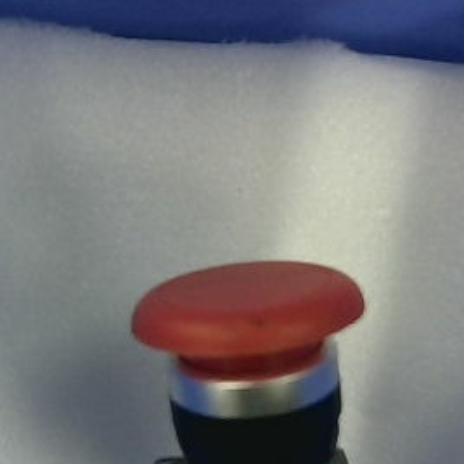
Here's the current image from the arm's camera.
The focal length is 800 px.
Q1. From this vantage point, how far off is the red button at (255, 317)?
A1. Looks like 13.0 cm.

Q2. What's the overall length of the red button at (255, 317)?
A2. Roughly 4.0 cm at its longest.

